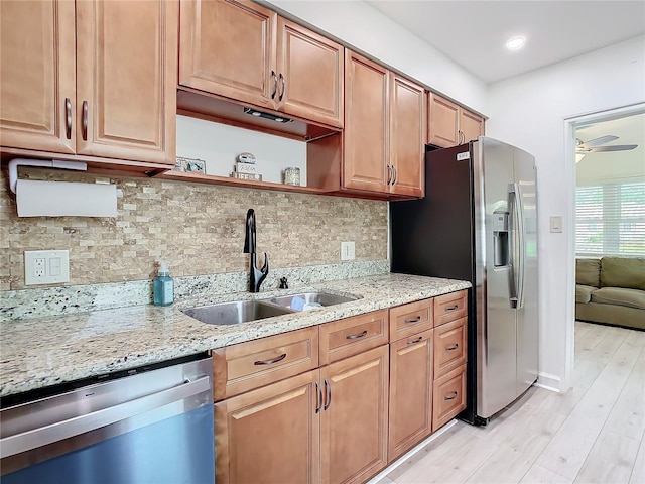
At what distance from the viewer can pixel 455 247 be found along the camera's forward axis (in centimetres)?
221

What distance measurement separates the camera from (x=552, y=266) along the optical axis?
8.61ft

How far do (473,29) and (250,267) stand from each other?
208cm

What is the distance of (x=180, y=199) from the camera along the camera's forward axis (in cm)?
160

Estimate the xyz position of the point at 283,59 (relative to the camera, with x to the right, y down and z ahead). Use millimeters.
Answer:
(-183, -858, 1606)

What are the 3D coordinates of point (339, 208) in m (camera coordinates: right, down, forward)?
(0.11, -0.23, 2.28)

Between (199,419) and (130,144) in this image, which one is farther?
(130,144)

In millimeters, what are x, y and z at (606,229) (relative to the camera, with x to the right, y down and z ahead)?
(4265, -189, 5121)

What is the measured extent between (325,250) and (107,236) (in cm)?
120

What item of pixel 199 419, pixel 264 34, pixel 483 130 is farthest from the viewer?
pixel 483 130

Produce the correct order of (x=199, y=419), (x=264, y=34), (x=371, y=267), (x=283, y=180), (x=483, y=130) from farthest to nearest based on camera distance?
1. (x=483, y=130)
2. (x=371, y=267)
3. (x=283, y=180)
4. (x=264, y=34)
5. (x=199, y=419)

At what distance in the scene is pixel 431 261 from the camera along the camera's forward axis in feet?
7.71

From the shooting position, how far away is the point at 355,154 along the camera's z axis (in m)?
1.93

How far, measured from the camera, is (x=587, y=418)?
2.21m

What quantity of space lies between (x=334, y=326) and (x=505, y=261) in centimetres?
153

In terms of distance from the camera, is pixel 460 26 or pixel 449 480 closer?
pixel 449 480

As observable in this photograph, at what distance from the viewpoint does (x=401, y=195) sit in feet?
7.41

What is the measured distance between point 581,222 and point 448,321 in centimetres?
477

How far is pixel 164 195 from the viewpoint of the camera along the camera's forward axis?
155 centimetres

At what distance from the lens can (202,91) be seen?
137 cm

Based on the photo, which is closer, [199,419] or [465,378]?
[199,419]

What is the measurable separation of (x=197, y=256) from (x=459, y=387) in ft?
5.70

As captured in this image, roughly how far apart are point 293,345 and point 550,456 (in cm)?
166
